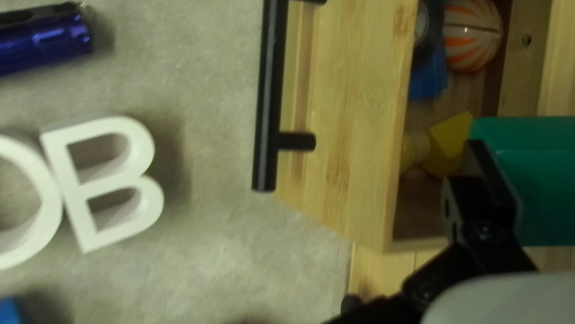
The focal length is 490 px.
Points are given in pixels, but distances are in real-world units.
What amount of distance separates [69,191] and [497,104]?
0.971 feet

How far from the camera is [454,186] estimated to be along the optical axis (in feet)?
0.452

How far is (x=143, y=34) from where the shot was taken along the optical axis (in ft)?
0.982

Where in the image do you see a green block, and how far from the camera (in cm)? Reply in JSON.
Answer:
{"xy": [547, 177], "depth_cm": 14.1}

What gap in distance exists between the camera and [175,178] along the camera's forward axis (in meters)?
0.321

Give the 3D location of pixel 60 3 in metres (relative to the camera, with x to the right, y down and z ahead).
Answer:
(-0.121, -0.086, 0.280)

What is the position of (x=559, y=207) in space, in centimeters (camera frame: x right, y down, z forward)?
(8.5, 1.4, 14.4)

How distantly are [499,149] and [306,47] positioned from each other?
0.149 metres

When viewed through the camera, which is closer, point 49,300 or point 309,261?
point 49,300

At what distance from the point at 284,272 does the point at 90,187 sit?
0.157 metres

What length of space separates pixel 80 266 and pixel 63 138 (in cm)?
9.1

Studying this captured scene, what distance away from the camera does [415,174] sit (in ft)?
1.154

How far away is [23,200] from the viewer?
289 millimetres

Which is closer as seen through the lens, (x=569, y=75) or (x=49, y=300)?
(x=569, y=75)

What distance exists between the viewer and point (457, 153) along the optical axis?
0.336 m

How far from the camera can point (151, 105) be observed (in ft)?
1.009

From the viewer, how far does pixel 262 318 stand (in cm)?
36.4

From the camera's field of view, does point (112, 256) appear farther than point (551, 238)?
Yes

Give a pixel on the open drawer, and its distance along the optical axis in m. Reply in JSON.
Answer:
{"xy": [355, 76], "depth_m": 0.224}
